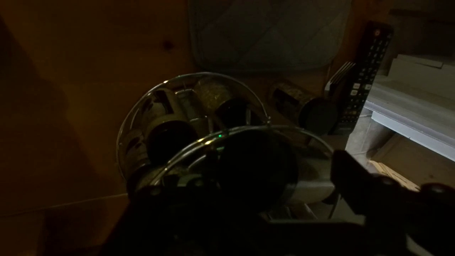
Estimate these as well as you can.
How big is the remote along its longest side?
Approximately 7 inches.
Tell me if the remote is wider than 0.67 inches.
Yes.
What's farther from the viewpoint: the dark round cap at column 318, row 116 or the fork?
The fork.
